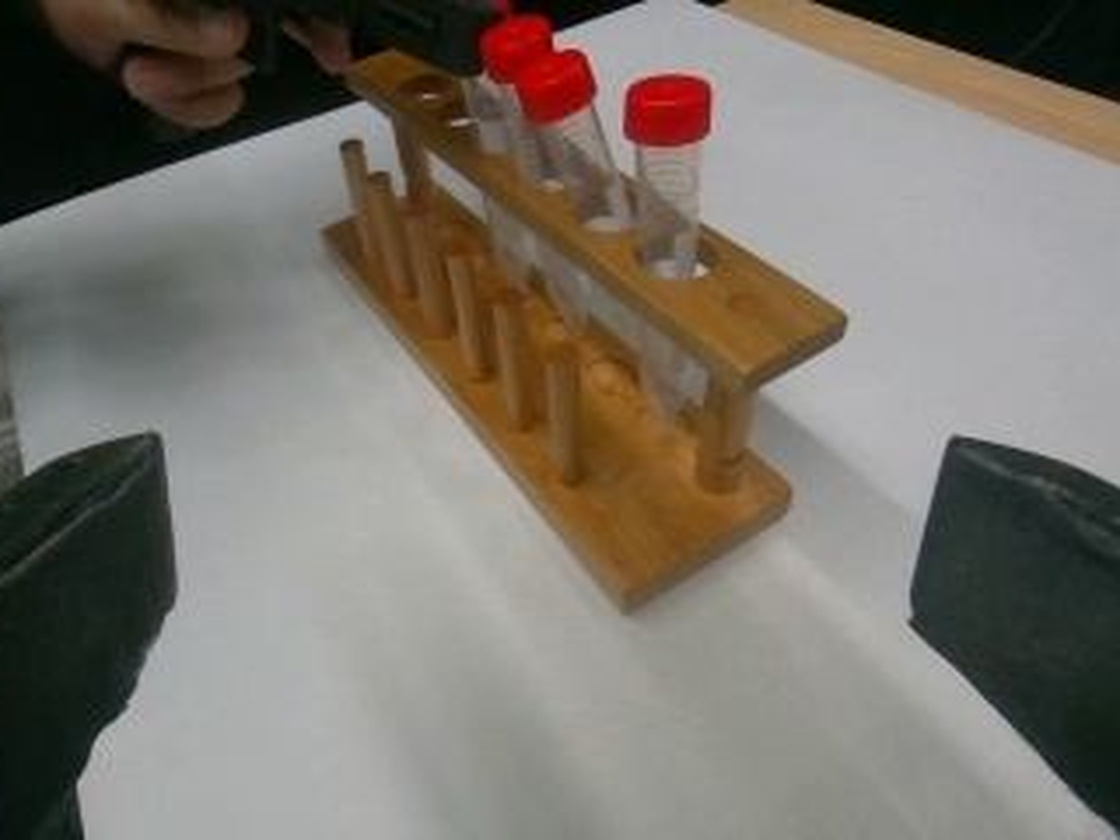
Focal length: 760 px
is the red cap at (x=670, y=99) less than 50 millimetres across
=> Yes
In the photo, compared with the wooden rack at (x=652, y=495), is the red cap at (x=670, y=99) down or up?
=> up
